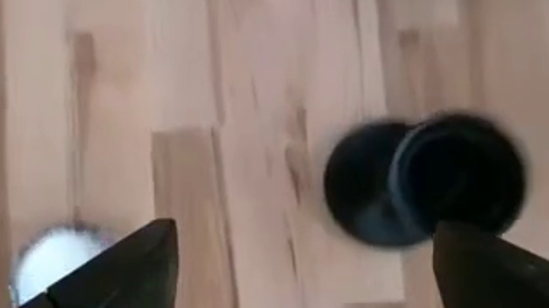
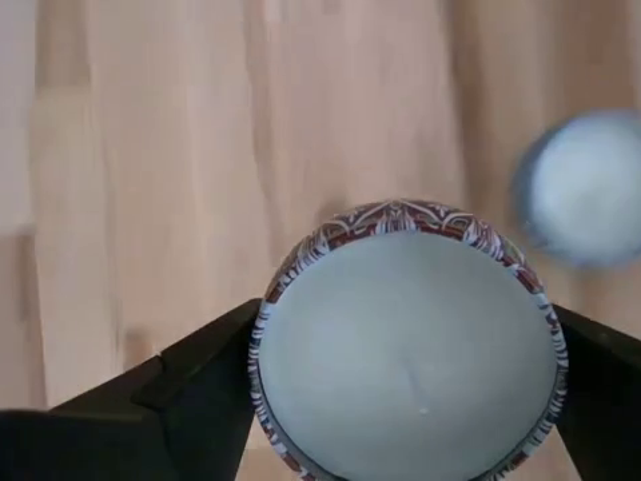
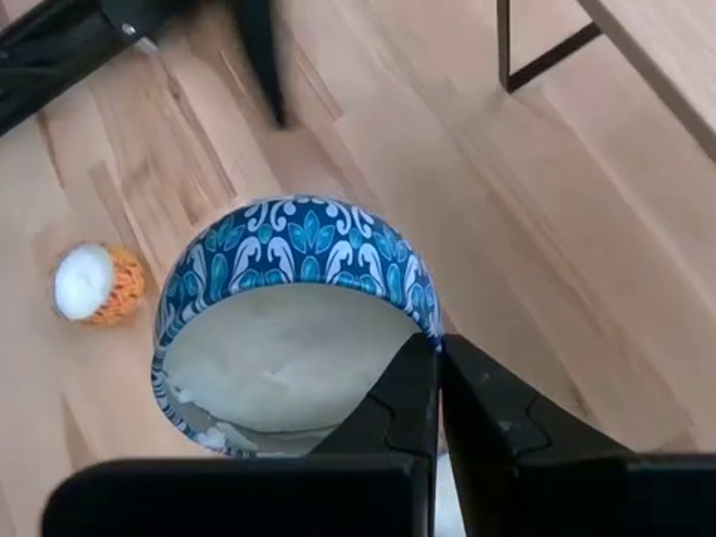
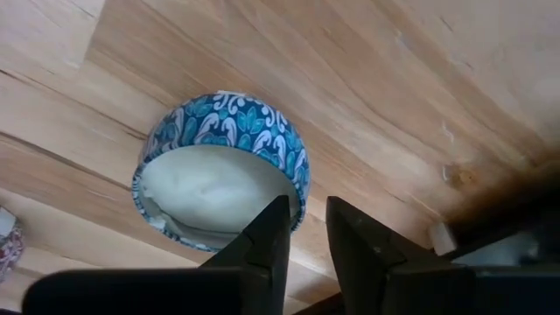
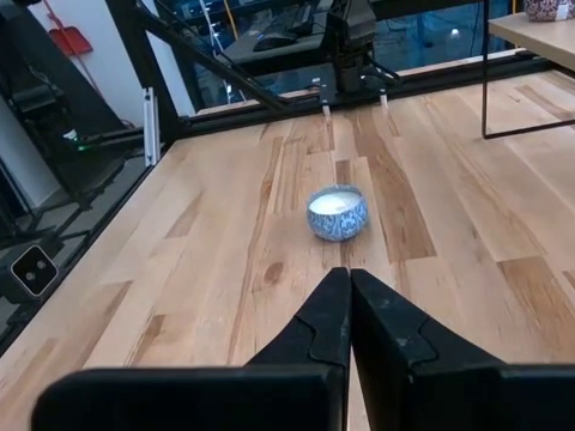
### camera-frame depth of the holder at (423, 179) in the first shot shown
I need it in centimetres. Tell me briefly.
Looks like 14.8 centimetres.

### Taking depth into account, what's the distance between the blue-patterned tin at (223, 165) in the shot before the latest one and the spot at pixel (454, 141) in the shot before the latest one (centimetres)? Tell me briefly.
Straight line: 11.1 centimetres.

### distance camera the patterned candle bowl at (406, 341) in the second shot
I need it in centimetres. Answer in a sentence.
The patterned candle bowl at (406, 341) in the second shot sits about 8.3 centimetres away.

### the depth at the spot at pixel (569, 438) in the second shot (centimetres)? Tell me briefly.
About 8.2 centimetres.

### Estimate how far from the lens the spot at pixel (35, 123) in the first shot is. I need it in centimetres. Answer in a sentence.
That's 33.4 centimetres.

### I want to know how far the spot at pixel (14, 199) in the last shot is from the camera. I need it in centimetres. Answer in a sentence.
The depth is 265.8 centimetres.

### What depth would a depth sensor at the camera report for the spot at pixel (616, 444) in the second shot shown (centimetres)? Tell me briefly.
Estimated at 6.9 centimetres.

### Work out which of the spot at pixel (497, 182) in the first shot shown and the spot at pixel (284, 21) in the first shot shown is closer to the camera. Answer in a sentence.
The spot at pixel (497, 182) in the first shot shown is in front.

